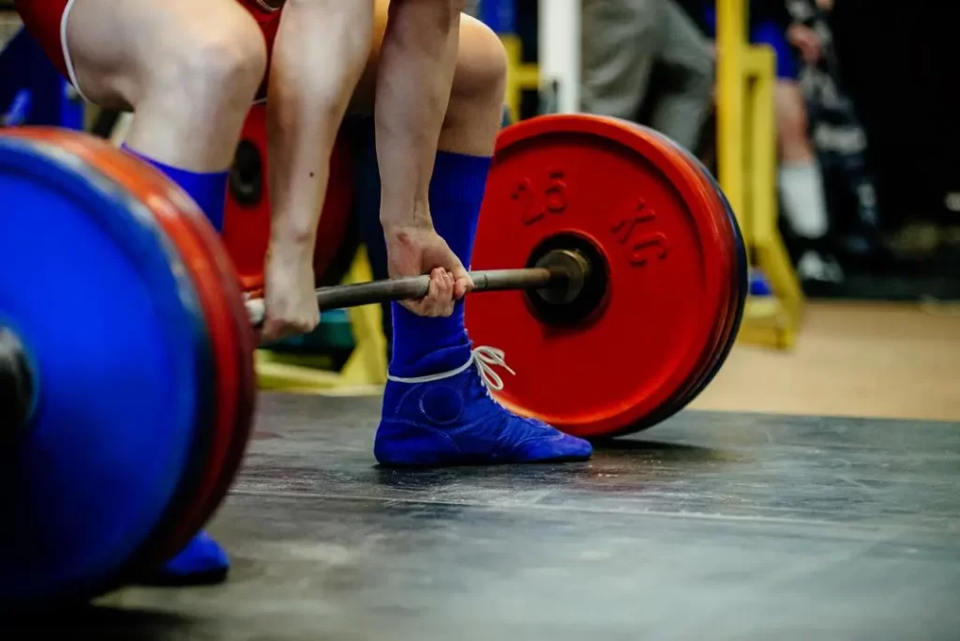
viewer distance to the white shoelace - 2.64 meters
viewer distance to the blue weightlifting shoe at pixel column 464, row 422 - 2.59 meters
viewer distance to the blue sock at pixel column 458, row 235 - 2.60 meters
the blue weightlifting shoe at pixel column 464, row 422 end-to-end length - 0.26 meters
